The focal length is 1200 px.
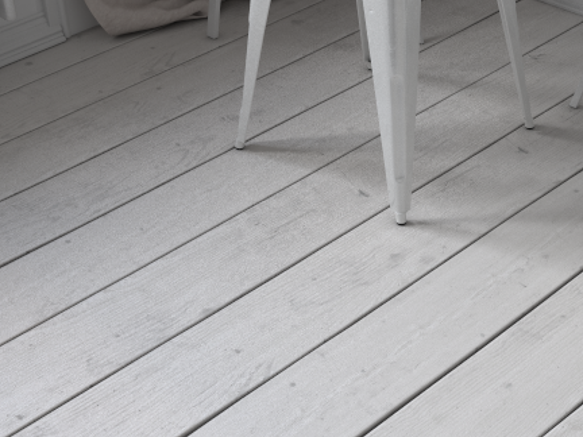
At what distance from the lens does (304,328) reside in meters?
1.84

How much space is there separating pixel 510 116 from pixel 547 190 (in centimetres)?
26

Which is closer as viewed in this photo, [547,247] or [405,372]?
[405,372]

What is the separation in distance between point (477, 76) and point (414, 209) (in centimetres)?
49

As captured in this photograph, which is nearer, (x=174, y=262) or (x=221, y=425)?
(x=221, y=425)

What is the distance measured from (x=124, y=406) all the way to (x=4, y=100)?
0.97 metres

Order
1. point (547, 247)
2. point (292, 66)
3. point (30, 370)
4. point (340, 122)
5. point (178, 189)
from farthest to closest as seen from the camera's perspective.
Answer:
point (292, 66), point (340, 122), point (178, 189), point (547, 247), point (30, 370)

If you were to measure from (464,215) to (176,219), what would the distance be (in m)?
0.50

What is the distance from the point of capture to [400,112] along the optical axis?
6.39 feet

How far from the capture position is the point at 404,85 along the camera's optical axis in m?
1.93

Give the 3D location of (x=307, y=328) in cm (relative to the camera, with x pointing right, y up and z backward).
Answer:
(2, -17, -184)

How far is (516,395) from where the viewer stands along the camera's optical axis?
5.55 feet

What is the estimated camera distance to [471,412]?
1.67 meters

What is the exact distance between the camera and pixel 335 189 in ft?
7.00

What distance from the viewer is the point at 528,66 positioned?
96.6 inches

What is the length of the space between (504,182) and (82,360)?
0.80m

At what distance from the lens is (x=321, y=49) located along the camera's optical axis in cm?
257

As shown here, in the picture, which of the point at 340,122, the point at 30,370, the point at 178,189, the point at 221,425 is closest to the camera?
the point at 221,425

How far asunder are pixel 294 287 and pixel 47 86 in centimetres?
87

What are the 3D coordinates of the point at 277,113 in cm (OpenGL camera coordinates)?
(-3, 21, -236)

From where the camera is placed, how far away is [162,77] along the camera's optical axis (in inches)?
98.8

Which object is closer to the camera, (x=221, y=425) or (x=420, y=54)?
(x=221, y=425)

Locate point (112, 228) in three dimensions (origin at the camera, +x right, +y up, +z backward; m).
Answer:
(-0.31, -0.02, -2.08)
